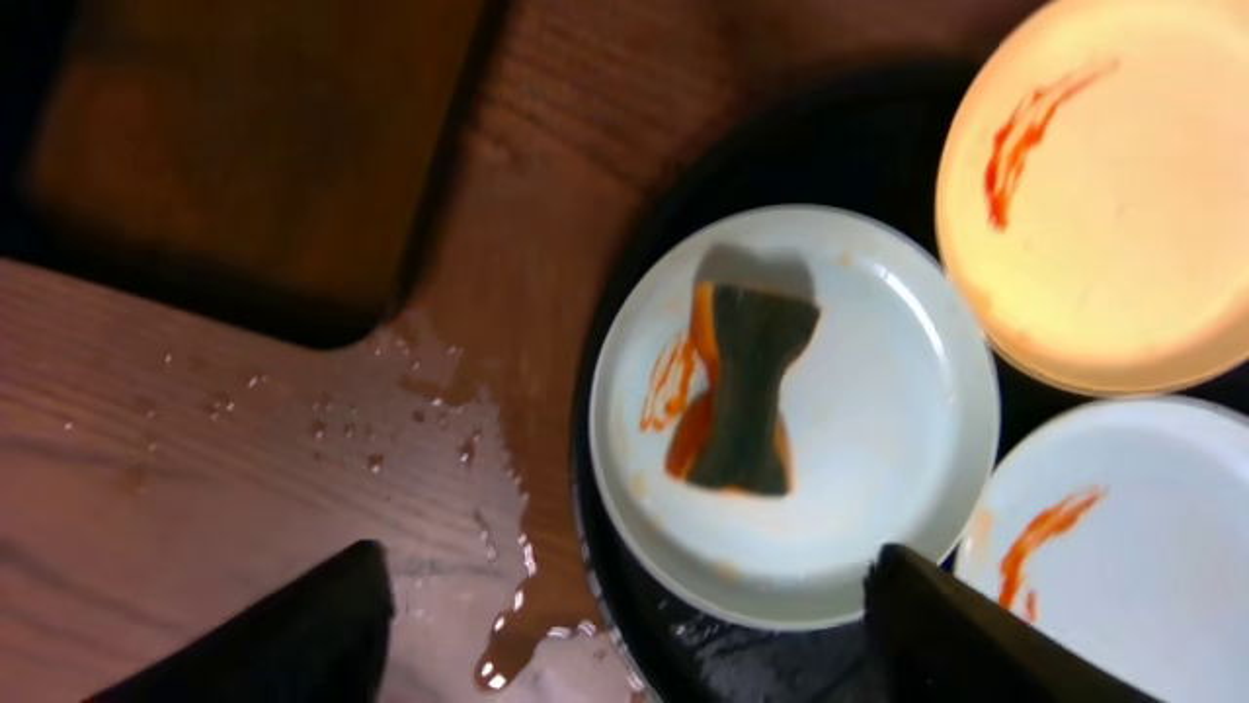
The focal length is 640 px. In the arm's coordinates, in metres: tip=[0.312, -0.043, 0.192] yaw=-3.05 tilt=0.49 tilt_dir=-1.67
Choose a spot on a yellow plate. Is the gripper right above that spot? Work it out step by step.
Yellow plate: at (1095, 176)
Where the gripper would land: (582, 439)
Gap right in the picture ~ 0.235 m
Gap up in the picture ~ 0.122 m
Picture right, in the arm's axes = (cos(yaw), sin(yaw)) = (cos(-3.05), sin(-3.05)) = (-0.996, -0.091)
Picture up, in the arm's axes = (-sin(yaw), cos(yaw)) = (0.091, -0.996)
Move = gap right * picture right + gap up * picture up = 0.235 * (-0.996, -0.091) + 0.122 * (0.091, -0.996) = (-0.223, -0.143) m
Goal = tip + move = (0.312, -0.043) + (-0.223, -0.143) = (0.089, -0.186) m
Distance to move = sqrt((-0.223)**2 + (-0.143)**2) = 0.265 m
Lined up (within 0.02 m)? 0.265 >= 0.02, so no
